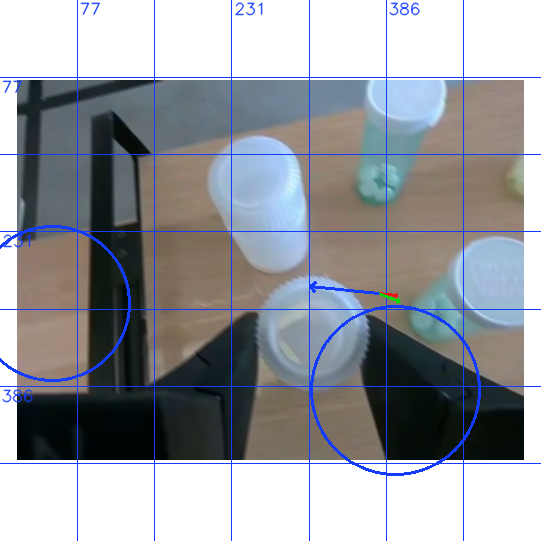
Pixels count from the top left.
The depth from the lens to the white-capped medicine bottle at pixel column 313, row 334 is 3.7 inches.
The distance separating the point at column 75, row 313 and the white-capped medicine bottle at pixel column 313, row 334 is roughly 12.4 inches.
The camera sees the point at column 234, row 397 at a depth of 2.6 inches.
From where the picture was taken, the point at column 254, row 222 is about 4.5 inches away.
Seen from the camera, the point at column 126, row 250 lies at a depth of 12.8 inches.
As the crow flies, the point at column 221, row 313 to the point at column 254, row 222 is 2.6 inches.
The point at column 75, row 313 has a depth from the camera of 13.2 inches.
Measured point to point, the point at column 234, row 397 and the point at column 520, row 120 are 7.8 inches apart.
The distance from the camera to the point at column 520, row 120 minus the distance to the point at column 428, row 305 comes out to 1.3 inches.
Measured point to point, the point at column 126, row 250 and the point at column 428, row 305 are 10.9 inches apart.
